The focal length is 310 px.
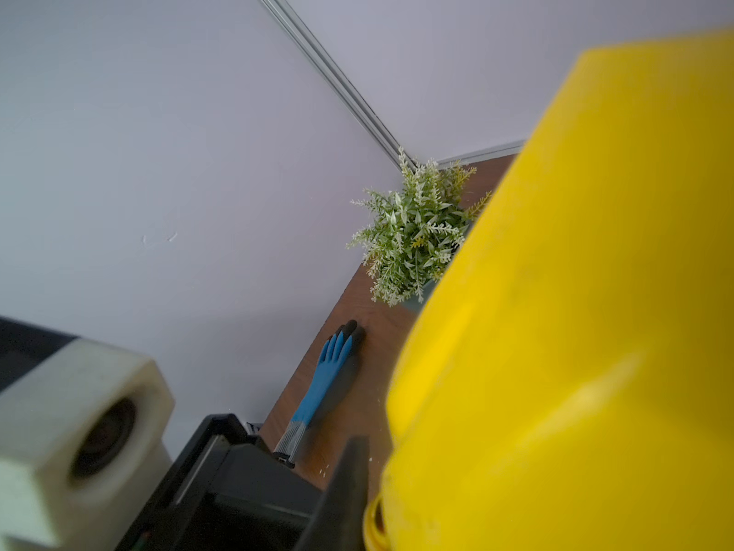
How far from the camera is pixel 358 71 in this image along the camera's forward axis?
2.107ft

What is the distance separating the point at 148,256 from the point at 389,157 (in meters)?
0.554

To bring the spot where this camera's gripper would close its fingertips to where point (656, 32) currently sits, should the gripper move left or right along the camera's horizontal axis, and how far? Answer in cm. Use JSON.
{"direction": "right", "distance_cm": 32.4}

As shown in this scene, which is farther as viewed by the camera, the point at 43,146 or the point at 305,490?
the point at 43,146

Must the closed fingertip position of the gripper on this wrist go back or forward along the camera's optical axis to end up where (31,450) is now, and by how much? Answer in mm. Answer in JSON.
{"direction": "back", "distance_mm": 31}

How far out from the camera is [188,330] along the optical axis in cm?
61.2

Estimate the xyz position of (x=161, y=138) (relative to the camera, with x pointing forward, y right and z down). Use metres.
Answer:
(0.556, -0.357, -0.223)

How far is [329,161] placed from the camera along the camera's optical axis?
70.6 cm

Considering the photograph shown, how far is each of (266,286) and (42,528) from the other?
62.2cm

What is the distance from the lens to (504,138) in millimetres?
570

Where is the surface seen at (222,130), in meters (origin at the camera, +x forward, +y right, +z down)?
(0.599, -0.272, -0.256)

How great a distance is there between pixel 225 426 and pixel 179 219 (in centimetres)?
53.6

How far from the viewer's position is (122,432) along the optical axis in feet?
0.282

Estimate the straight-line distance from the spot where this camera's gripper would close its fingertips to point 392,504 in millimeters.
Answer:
21

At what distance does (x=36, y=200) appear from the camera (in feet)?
1.621

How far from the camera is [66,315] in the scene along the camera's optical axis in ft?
1.731

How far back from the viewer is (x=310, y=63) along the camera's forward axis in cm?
65.7

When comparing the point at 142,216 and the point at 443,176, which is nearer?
the point at 443,176

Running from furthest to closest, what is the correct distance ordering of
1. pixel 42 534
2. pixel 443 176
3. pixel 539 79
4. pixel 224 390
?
pixel 224 390
pixel 539 79
pixel 443 176
pixel 42 534

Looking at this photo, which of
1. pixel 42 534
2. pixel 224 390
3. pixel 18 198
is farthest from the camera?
pixel 224 390

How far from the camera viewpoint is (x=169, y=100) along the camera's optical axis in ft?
1.819

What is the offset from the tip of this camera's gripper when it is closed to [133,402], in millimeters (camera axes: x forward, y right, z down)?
(-8, -69, -18)

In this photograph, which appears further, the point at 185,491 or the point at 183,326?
the point at 183,326

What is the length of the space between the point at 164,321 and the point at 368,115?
22.87 inches

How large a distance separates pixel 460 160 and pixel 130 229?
0.646m

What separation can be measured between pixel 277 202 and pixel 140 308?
1.011 feet

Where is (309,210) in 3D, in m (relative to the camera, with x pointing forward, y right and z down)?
(0.698, -0.125, -0.136)
